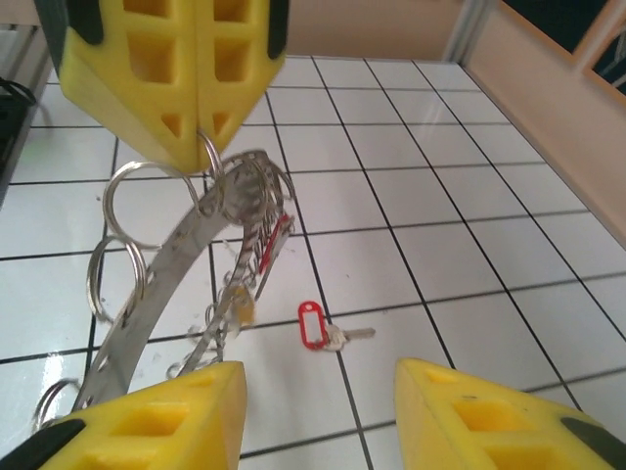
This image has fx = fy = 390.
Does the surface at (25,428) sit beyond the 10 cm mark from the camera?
Yes
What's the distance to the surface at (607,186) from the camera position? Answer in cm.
54.0
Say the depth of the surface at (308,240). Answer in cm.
41.3
